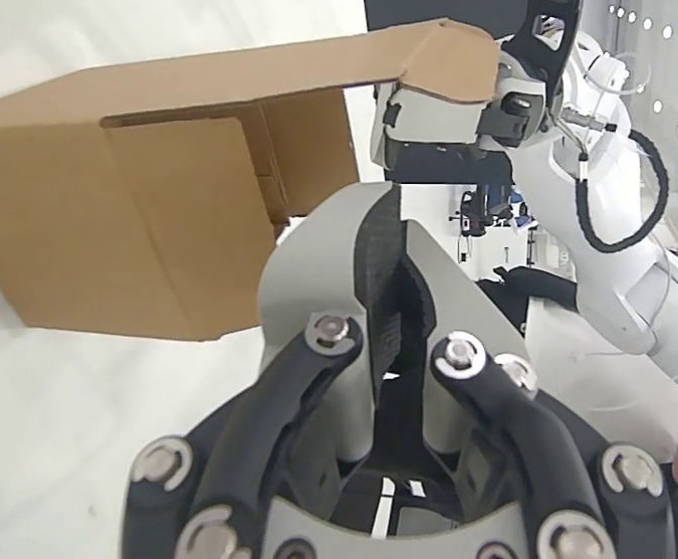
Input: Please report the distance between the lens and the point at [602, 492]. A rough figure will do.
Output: ~67 mm.
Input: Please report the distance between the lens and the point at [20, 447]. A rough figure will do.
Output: ~200 mm.
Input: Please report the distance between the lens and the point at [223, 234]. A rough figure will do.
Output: ~147 mm.
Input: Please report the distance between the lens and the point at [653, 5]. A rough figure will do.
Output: ~6071 mm.
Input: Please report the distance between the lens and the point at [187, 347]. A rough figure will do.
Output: ~292 mm.
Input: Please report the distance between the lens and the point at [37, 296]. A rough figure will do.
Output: ~183 mm.
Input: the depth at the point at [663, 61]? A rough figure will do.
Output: ~6058 mm.
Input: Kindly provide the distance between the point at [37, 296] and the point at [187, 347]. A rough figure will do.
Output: ~116 mm.
